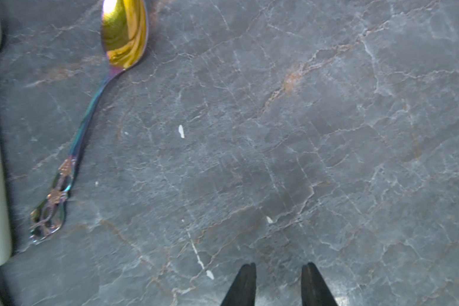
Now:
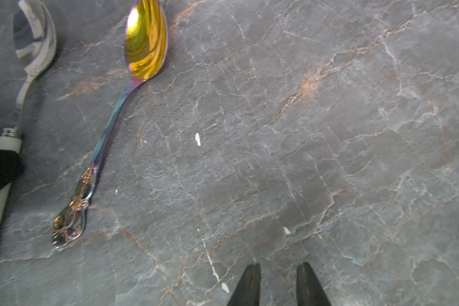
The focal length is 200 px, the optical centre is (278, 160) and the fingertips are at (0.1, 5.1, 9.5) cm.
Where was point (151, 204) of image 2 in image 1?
[134, 196]
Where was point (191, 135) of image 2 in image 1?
[174, 127]
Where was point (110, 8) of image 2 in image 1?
out of view
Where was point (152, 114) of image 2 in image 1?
[133, 104]
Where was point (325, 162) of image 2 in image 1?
[306, 155]
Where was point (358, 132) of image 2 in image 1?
[338, 127]
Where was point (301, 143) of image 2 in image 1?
[284, 137]
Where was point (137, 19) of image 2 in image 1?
[115, 4]
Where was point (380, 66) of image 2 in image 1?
[360, 64]
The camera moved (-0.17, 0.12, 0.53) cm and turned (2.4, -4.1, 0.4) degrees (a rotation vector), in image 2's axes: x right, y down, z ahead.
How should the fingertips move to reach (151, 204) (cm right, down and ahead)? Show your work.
Match in image 1: (134, 196)
Lens distortion: small
With the camera's turn undone = (134, 196) rotated by (-2.4, 4.1, -0.4) degrees = (154, 204)
Disparity in x = 154 - 151 = 3 px, too small to triangulate
Estimated depth ≈ 13.2 cm
Right of the camera = (x - centre x) × depth / focal length = (151 - 278) × 13.2 / 200 = -8.4 cm
Down from the camera = (y - centre y) × depth / focal length = (204 - 160) × 13.2 / 200 = 2.9 cm
From the fingertips = (right, down, depth) - fingertips = (-8.4, 2.9, 13.2) - (0.1, 5.1, 9.5) = (-8.5, -2.2, 3.7) cm
If I closed now, would that point be between the fingertips? no
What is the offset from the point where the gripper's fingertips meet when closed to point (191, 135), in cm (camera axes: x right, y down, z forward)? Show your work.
Match in image 1: (174, 127)
Lens distortion: small
With the camera's turn undone = (174, 127) rotated by (-2.4, 4.1, -0.4) degrees = (192, 137)
Disparity in y = 137 - 135 = 2 px, too small to triangulate
Estimated depth ≈ 13.9 cm
Right of the camera = (x - centre x) × depth / focal length = (191 - 278) × 13.9 / 200 = -6.0 cm
Down from the camera = (y - centre y) × depth / focal length = (135 - 160) × 13.9 / 200 = -1.7 cm
From the fingertips = (right, down, depth) - fingertips = (-6.0, -1.7, 13.9) - (0.1, 5.1, 9.5) = (-6.1, -6.8, 4.4) cm
If I closed now, would that point be between the fingertips? no
